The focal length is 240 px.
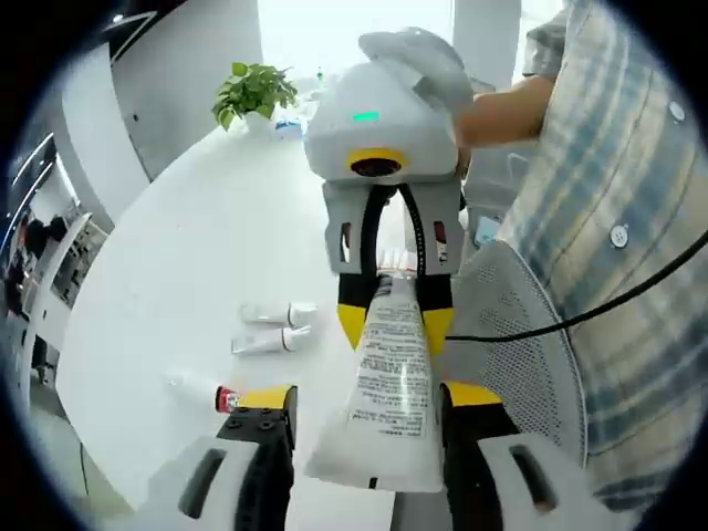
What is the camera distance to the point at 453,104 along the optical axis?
78mm

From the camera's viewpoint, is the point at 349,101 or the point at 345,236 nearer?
the point at 349,101

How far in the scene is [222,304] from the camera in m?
0.343

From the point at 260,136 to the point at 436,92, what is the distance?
1.012 meters

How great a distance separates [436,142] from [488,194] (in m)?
1.015

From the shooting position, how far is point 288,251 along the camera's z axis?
0.406 m

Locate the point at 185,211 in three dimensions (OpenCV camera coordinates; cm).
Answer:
(-52.0, -19.7, 50.7)

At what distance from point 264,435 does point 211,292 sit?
38.4 cm

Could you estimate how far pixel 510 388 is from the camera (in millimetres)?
177

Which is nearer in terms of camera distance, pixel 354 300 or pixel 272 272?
pixel 354 300

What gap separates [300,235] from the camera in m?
0.429

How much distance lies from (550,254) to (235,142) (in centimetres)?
115.0

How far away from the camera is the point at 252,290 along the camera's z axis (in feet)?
1.179

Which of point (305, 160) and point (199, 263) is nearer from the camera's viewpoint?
point (199, 263)

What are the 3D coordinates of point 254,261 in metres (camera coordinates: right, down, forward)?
(-0.202, -0.034, 0.395)

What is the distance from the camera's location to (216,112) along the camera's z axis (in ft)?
2.186

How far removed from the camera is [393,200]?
1.595 feet

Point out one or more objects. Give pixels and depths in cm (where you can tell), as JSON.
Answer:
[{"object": "red-capped bottle", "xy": [210, 393], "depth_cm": 22.7}, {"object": "potted plant", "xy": [252, 92]}, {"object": "long white tube", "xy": [387, 376], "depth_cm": 9.7}, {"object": "white round table", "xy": [187, 253], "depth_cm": 41.2}]
